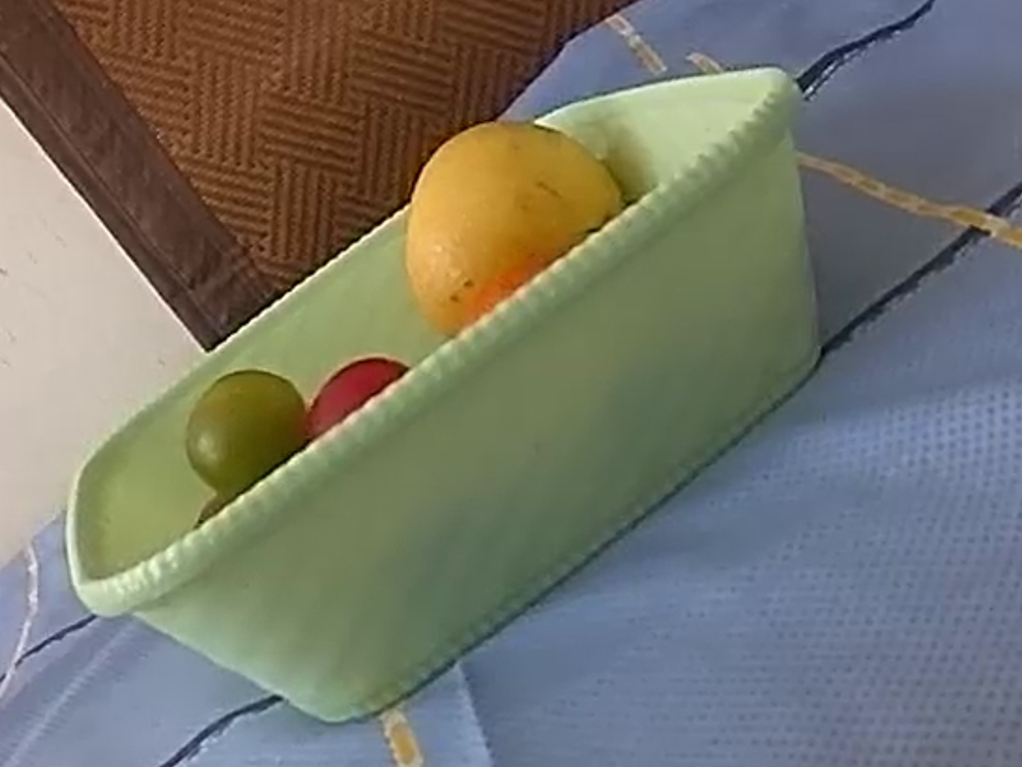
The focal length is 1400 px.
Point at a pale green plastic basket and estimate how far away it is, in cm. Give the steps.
Position in the image: (525, 434)
Edges: (164, 631), (795, 159)
Span in pixels = sqrt((795 - 164)^2 + (631 - 159)^2) = 788 px
True span: about 14.6 cm
Distance = focal length * true span / span in pixels = 1400 * 14.6 / 788 = 25.9 cm
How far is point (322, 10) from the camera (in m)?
0.477
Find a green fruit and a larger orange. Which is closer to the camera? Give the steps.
Green fruit: pixel (244, 425), depth: about 29.5 cm
Larger orange: pixel (504, 197), depth: about 33.1 cm
Comparison: 29.5 < 33.1
Answer: green fruit
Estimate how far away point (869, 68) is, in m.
0.387
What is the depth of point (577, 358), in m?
0.241
